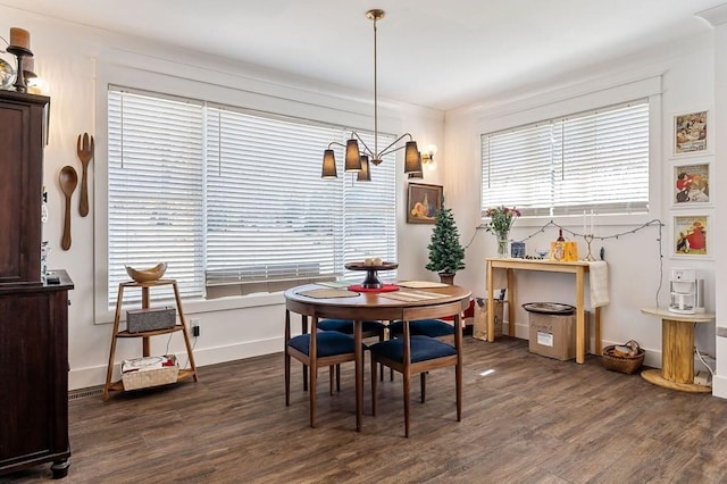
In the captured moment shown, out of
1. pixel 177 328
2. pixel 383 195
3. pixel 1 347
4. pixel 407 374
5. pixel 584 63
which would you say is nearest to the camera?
pixel 1 347

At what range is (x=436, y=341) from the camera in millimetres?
2848

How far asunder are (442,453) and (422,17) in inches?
110

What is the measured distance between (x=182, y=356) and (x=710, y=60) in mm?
4794

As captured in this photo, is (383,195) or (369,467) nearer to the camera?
(369,467)

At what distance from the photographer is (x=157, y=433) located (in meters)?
2.59

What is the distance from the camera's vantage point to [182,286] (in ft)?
12.5

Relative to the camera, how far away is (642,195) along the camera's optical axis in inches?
153

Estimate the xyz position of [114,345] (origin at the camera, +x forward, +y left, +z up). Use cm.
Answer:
(318, 176, -73)

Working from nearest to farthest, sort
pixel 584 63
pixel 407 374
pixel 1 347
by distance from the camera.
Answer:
pixel 1 347 < pixel 407 374 < pixel 584 63

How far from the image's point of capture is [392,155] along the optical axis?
520 centimetres

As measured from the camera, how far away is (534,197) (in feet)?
15.5

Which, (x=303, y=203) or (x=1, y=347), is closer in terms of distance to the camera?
(x=1, y=347)

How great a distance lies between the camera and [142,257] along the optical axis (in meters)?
3.61

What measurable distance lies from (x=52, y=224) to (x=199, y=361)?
5.07ft

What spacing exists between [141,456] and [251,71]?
3.19 m

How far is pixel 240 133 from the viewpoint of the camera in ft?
13.4

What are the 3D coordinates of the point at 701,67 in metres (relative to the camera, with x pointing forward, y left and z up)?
(3.51, -2.62, 1.35)

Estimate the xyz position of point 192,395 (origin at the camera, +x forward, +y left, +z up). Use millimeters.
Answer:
(3188, 1207, -1087)

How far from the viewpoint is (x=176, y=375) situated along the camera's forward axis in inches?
129

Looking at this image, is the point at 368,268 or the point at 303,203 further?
the point at 303,203

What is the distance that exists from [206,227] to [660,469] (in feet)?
11.5

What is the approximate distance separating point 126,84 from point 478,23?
269cm
